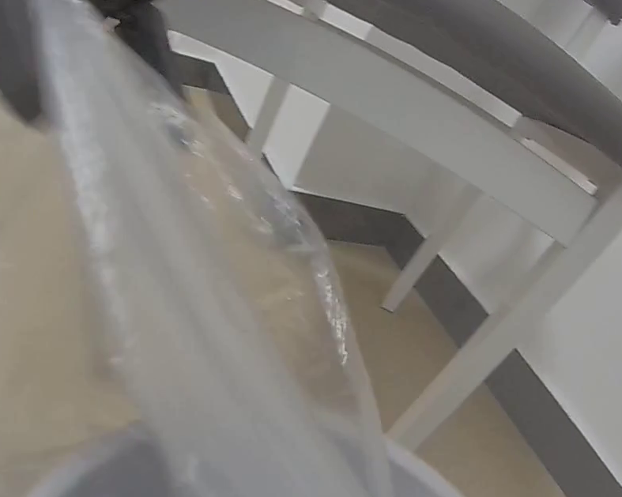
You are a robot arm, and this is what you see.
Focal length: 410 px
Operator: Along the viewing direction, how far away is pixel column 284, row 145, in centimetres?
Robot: About 77.3 centimetres.
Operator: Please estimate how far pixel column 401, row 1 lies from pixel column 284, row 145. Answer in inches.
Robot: About 23.1 inches.
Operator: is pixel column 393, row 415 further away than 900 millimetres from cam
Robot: No.
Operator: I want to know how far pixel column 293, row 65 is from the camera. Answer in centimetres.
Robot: About 24.6 centimetres.
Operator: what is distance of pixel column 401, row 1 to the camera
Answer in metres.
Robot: About 0.196 metres.
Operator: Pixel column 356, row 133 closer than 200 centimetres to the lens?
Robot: Yes.
